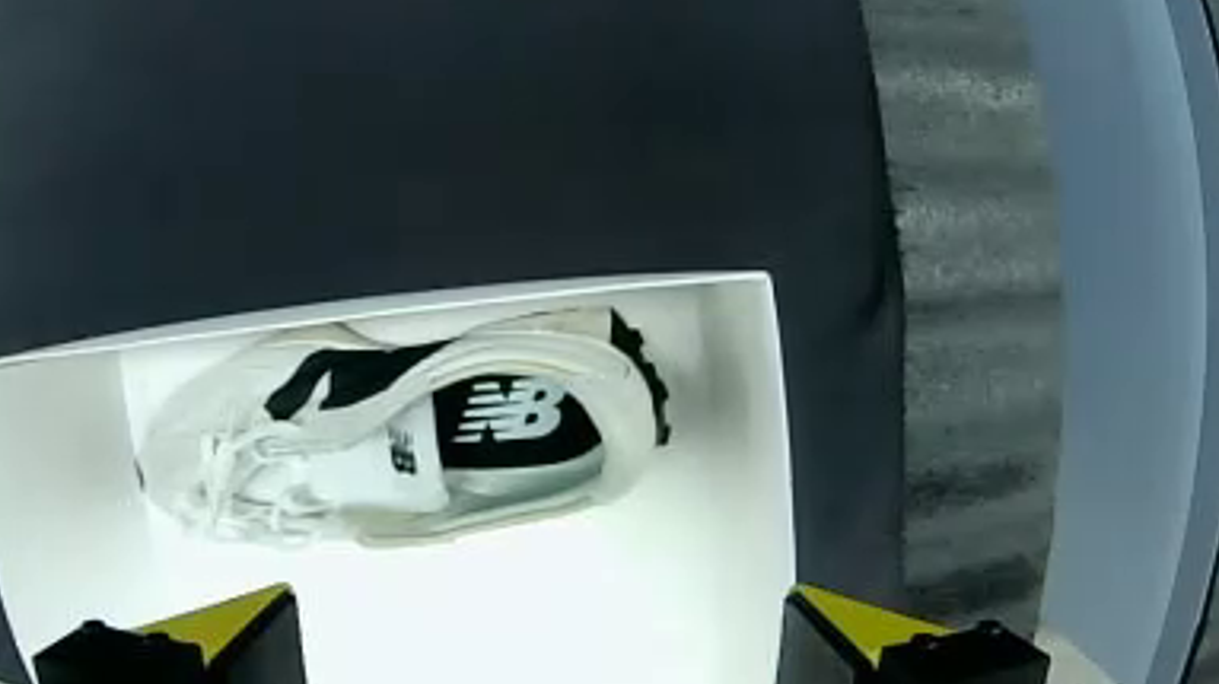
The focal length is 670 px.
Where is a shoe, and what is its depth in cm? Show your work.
Position in the image: (329, 431)
Edge pixels: (397, 347), (409, 540)
Size in the image = sqrt((409 - 397)**2 + (540 - 347)**2) = 193 px
Physical size ~ 8.8 cm
Distance = focal length * physical size / size in the image = 670 * 8.8 / 193 = 30.5 cm
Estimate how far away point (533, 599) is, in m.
0.37
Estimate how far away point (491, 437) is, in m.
0.32
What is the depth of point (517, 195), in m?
0.35
